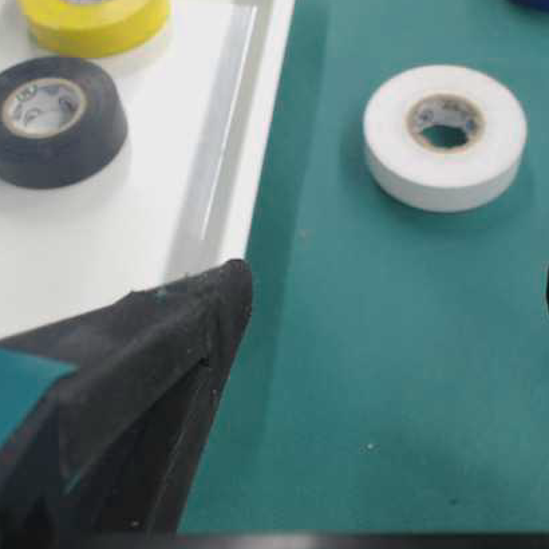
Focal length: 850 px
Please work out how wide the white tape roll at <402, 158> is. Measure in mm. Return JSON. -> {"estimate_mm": 73}
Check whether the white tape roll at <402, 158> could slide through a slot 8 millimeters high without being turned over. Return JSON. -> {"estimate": false}
